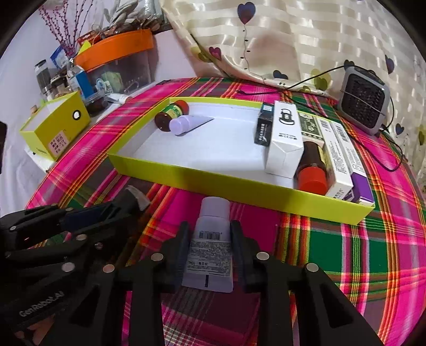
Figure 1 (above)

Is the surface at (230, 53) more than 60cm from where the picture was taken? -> no
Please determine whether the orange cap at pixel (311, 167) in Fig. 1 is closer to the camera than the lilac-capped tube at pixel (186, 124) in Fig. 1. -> yes
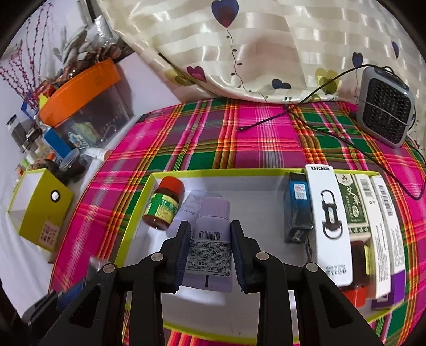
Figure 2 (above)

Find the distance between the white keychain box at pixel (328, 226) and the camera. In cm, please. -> approx. 9.4cm
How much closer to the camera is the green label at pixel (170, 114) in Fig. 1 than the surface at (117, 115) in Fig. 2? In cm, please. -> 18.8cm
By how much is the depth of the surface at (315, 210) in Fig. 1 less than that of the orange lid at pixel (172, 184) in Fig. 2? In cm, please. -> 6.0cm
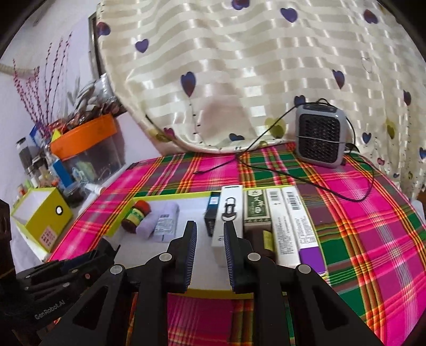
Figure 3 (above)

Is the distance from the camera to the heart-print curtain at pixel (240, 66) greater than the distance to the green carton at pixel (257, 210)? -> yes
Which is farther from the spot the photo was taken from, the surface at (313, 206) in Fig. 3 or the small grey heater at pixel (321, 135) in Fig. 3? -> the small grey heater at pixel (321, 135) in Fig. 3
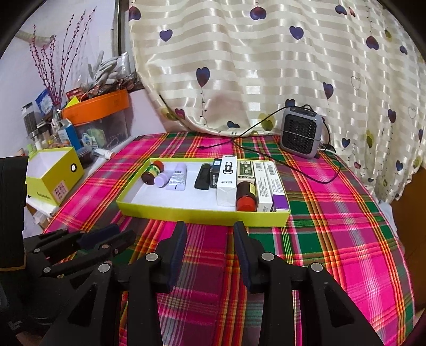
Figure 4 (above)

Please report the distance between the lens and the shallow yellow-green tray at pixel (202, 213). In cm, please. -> approx. 22.8cm
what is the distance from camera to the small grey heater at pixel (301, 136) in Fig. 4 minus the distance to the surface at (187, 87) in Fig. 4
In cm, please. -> approx. -6.7cm
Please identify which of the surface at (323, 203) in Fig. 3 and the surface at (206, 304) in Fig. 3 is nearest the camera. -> the surface at (206, 304) in Fig. 3
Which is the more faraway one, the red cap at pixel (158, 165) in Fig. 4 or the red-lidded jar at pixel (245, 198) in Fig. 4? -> the red cap
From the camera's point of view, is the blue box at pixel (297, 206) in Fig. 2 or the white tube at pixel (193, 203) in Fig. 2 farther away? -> the white tube
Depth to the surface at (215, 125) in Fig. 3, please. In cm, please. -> approx. 40.5cm
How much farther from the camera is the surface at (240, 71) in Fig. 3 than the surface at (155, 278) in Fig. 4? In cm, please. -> 29.1cm
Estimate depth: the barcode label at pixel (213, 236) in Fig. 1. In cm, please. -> approx. 10.7cm
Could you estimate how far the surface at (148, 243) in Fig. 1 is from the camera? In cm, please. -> approx. 12.4cm
